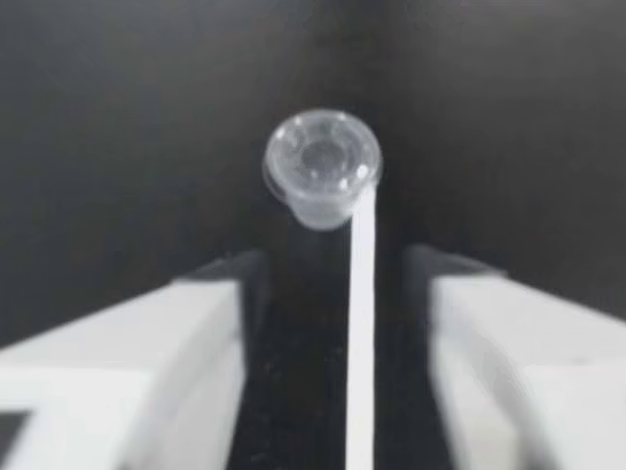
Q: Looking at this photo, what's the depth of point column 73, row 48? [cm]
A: 35.5 centimetres
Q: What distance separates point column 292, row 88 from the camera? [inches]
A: 13.3 inches
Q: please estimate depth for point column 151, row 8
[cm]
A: 36.9 centimetres
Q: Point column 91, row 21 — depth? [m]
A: 0.365 metres
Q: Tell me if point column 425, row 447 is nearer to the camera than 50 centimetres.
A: yes
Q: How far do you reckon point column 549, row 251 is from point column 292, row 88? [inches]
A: 5.4 inches
